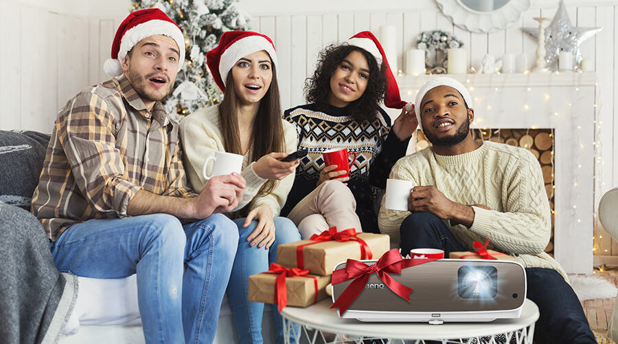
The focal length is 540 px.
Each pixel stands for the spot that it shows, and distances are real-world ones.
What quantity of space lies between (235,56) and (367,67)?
1.96ft

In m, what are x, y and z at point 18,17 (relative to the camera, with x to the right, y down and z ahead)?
(-1.99, -1.06, 3.68)

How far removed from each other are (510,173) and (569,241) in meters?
2.20

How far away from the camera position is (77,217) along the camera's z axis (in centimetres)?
151

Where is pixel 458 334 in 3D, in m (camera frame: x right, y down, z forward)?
(0.27, 0.29, 0.96)

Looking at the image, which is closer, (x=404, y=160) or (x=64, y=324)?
(x=64, y=324)

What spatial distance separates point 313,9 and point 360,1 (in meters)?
0.36

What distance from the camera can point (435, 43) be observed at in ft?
12.8

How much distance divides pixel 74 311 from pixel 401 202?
3.12 feet

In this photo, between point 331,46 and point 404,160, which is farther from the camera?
point 331,46

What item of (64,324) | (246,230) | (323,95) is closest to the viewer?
(64,324)

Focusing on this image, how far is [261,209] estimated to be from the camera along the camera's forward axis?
171 centimetres

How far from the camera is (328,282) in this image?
1.16 m

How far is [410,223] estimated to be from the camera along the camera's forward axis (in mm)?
1620

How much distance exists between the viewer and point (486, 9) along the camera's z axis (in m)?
3.88

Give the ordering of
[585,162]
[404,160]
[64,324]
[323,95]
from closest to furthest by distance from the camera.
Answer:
[64,324], [404,160], [323,95], [585,162]

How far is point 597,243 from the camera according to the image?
376 centimetres

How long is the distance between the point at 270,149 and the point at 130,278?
68cm

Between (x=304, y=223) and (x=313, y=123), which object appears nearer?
(x=304, y=223)

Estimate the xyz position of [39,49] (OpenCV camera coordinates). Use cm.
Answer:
(-195, -89, 389)

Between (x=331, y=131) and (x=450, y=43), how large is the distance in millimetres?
2055

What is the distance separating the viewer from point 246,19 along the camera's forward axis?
3.76 m

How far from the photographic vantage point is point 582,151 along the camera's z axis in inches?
142
